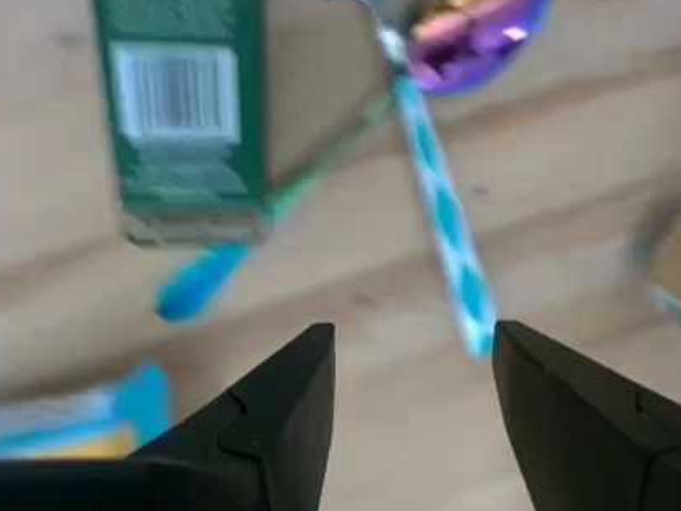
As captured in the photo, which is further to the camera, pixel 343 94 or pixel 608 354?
pixel 608 354

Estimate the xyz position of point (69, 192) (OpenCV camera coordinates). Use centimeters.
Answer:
(-9.3, -2.2, 18.8)

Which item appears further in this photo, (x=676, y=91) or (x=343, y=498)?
(x=343, y=498)

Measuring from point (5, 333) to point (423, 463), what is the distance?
7.38 inches

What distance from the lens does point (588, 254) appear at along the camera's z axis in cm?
22.5

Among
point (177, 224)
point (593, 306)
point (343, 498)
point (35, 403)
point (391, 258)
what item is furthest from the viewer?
point (343, 498)

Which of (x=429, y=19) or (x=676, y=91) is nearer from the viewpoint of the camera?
(x=429, y=19)

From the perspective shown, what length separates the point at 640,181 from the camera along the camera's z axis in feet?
0.702

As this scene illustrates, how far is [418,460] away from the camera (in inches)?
10.20

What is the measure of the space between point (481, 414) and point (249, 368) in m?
0.111

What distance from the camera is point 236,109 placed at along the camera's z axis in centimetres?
14.2

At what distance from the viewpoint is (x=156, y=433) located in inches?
7.25

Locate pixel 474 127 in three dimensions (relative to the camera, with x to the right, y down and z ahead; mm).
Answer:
(49, -47, 196)

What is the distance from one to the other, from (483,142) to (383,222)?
0.157ft

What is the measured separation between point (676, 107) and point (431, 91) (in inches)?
4.06

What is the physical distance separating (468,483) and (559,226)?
139mm

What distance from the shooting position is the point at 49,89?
0.569 ft

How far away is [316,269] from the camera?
211 mm

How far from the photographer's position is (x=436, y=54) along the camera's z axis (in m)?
0.169

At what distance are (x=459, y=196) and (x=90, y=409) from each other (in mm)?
146

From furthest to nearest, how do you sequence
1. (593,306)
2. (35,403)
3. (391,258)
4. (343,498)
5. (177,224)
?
(343,498) > (593,306) > (391,258) > (35,403) > (177,224)

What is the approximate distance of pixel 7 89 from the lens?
17.2cm

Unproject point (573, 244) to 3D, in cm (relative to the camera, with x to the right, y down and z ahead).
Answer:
(9.7, -0.5, 22.2)
